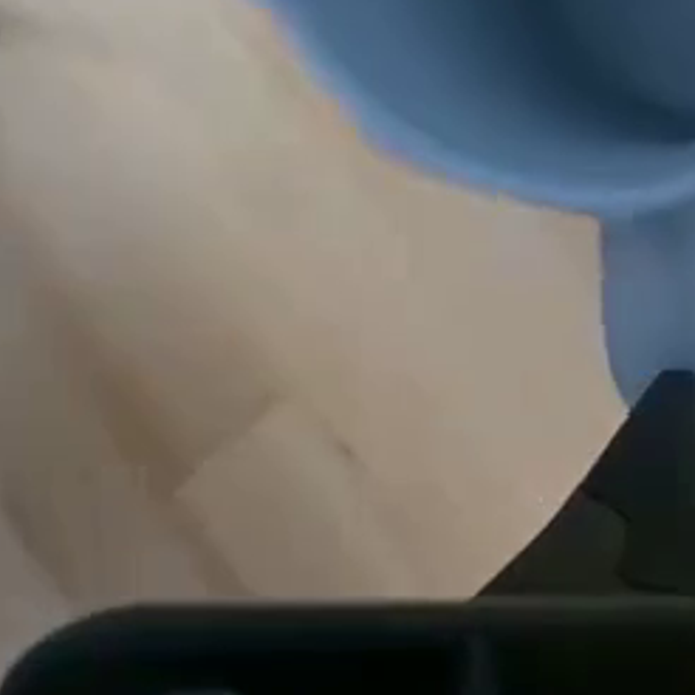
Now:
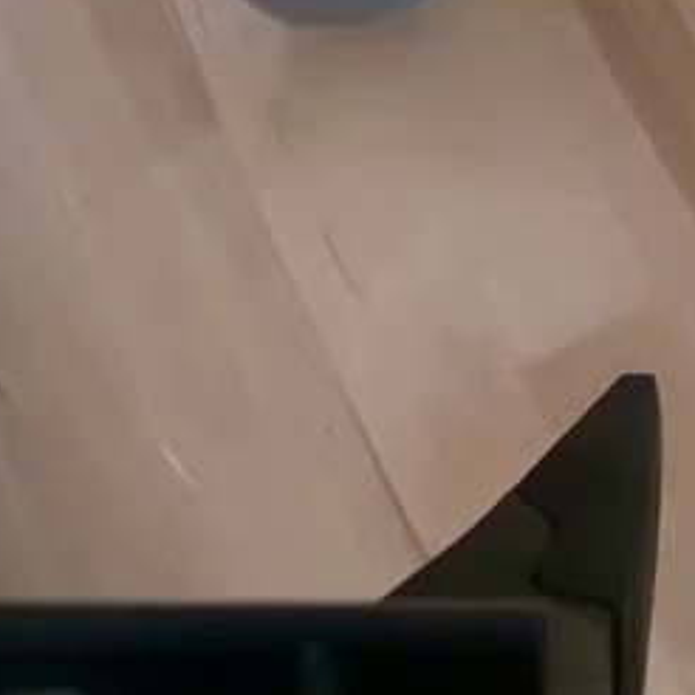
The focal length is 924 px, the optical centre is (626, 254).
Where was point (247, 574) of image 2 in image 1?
hidden
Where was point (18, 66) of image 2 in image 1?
[253, 71]
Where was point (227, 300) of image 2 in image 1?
[577, 321]
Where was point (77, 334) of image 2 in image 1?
[413, 391]
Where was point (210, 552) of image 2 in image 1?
hidden
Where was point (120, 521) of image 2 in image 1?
hidden
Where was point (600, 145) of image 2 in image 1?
out of view
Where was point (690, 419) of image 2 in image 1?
out of view
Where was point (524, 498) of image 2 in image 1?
on the gripper
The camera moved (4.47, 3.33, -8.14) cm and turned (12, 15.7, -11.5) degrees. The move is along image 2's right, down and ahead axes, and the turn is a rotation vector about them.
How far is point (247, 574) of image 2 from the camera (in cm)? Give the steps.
Same point in image 1: hidden, so can't triangulate
Estimated depth ≈ 25.2 cm
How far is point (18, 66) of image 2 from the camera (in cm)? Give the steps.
Same point in image 1: (253, 71)
Lens distortion: too large to triangulate
Estimated depth ≈ 26.9 cm
